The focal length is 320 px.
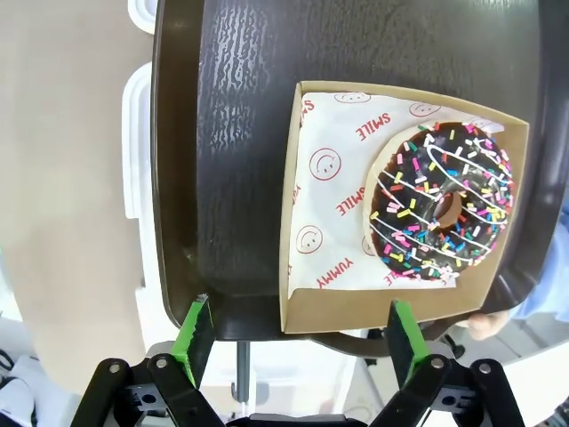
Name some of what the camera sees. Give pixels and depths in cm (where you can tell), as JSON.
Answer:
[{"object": "brown paper box", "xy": [330, 221], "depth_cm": 18.5}, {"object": "donut", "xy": [442, 206]}]

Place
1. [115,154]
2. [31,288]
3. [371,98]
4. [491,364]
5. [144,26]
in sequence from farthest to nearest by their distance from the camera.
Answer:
[31,288]
[115,154]
[144,26]
[371,98]
[491,364]

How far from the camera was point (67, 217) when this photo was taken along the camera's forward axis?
37.4 cm

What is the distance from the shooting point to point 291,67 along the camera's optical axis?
0.183m

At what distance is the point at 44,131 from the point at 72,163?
0.063 m

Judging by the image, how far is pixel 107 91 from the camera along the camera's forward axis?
324 mm

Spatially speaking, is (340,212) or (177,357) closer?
(177,357)

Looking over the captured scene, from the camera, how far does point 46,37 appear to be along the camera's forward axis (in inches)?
11.05

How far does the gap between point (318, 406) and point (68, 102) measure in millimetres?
660

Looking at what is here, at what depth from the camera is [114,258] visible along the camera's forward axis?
0.405 m

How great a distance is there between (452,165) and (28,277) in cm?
57.1

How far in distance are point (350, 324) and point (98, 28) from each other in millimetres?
411

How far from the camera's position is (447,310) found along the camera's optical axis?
0.207 meters

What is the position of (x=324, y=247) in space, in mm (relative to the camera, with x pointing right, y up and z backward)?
(23, -16, -191)

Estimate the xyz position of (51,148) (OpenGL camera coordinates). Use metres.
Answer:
(-0.308, 0.096, -0.337)

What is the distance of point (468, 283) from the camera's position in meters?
0.219

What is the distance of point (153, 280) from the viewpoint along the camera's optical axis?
0.409 meters

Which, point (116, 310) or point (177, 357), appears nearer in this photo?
point (177, 357)
